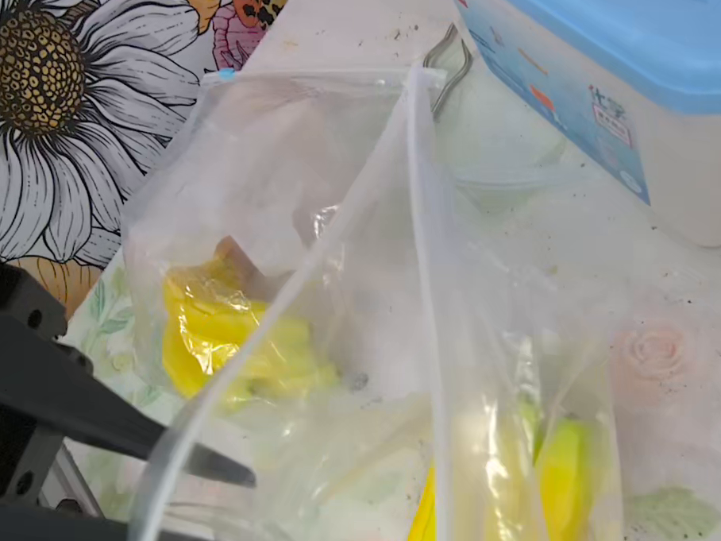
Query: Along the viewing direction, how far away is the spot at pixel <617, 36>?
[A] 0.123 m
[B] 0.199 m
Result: B
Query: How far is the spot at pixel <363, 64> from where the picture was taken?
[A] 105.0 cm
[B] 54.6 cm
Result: B
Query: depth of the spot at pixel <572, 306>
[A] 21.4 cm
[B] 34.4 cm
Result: B
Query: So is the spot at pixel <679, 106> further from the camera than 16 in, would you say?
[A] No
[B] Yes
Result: A
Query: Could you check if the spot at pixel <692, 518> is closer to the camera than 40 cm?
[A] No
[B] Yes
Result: B
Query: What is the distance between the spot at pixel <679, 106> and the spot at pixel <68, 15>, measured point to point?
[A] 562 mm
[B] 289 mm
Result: A
